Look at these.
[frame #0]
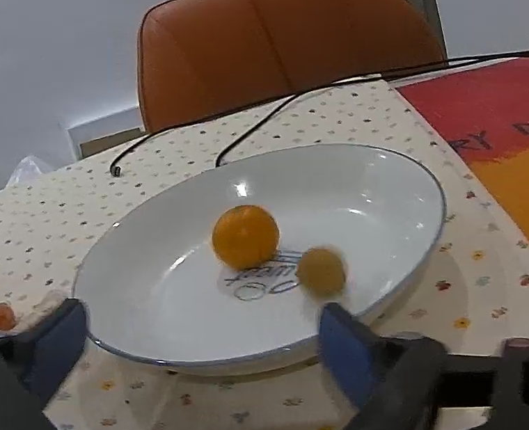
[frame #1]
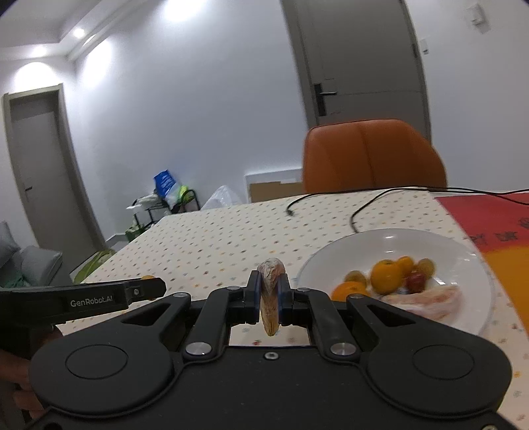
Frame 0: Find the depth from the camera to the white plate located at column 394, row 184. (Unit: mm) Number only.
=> 303
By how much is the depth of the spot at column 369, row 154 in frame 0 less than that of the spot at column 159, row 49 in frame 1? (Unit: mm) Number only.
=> 1235
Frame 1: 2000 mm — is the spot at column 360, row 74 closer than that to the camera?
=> Yes.
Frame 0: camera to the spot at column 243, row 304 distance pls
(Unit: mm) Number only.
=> 283
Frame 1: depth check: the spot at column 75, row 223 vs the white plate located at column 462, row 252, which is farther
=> spot at column 75, row 223
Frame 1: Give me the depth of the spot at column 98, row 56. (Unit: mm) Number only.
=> 1660
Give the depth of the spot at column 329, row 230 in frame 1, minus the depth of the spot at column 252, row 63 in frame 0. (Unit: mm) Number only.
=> -343
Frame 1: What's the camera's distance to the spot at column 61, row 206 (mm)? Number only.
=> 1968
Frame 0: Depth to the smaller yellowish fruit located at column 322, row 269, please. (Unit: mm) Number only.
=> 260
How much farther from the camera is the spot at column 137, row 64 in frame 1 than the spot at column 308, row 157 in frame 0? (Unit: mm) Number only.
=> 1296
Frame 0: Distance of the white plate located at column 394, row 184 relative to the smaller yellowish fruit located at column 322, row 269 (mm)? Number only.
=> 79
